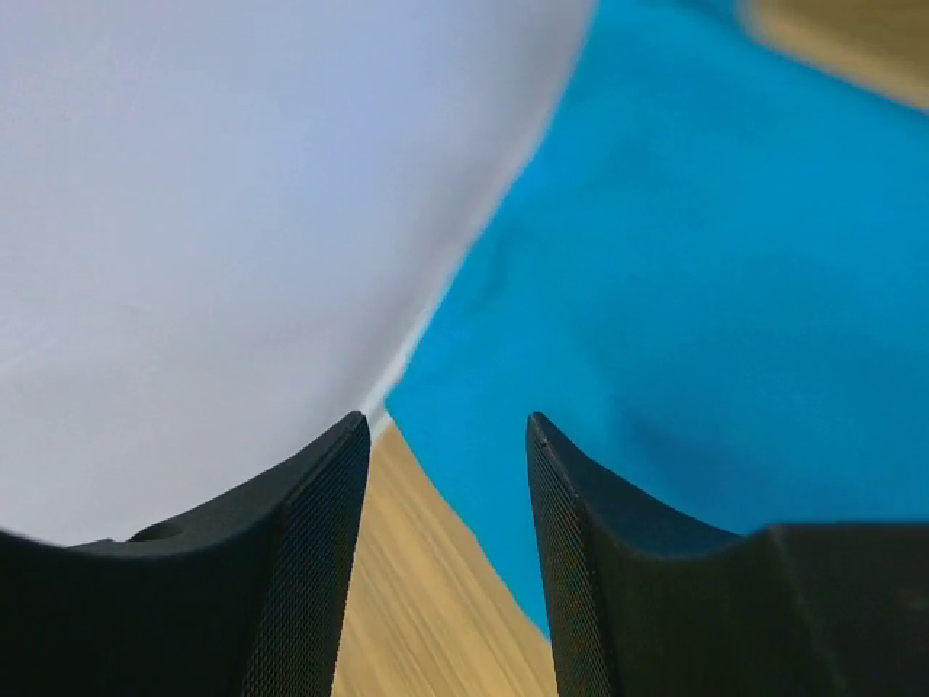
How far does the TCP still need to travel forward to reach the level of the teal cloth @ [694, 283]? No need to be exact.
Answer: 6 centimetres
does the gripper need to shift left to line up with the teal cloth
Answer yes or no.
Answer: No
